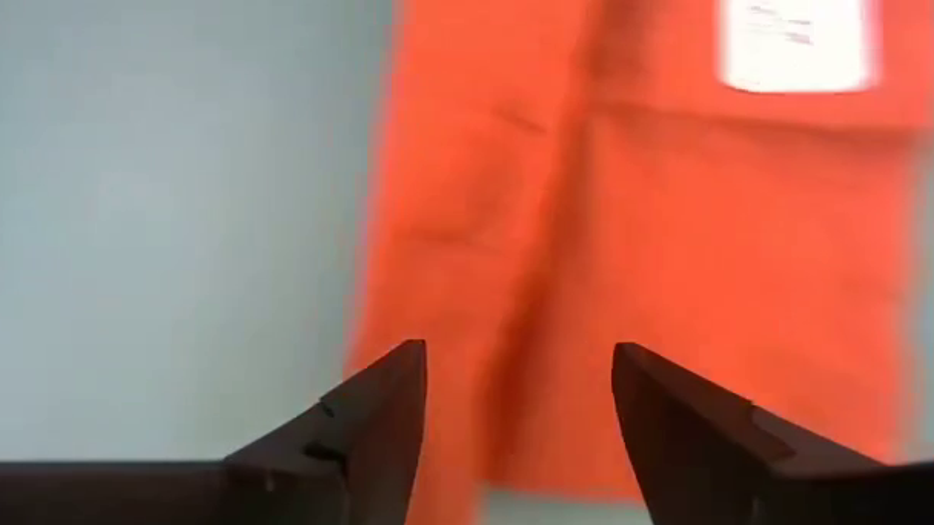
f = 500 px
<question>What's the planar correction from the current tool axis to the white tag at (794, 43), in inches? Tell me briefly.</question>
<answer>Shift 3.6 inches to the right and 2.8 inches up.</answer>
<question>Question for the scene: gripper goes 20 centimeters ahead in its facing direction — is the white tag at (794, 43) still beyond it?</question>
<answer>Nope</answer>
